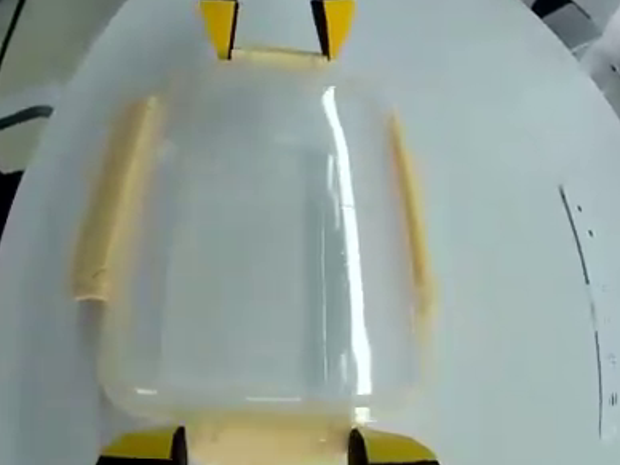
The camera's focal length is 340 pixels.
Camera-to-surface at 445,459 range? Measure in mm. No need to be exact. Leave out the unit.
183
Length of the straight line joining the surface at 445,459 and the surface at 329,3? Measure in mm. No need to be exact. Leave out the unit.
308
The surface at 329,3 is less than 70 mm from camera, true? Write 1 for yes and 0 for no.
0
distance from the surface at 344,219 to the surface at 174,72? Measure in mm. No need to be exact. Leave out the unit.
223
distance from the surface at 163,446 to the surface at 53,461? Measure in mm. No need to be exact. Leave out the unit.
151
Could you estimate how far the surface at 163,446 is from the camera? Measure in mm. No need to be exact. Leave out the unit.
78
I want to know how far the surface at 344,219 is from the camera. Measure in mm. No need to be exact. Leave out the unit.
251
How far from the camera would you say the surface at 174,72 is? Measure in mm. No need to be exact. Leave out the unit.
293
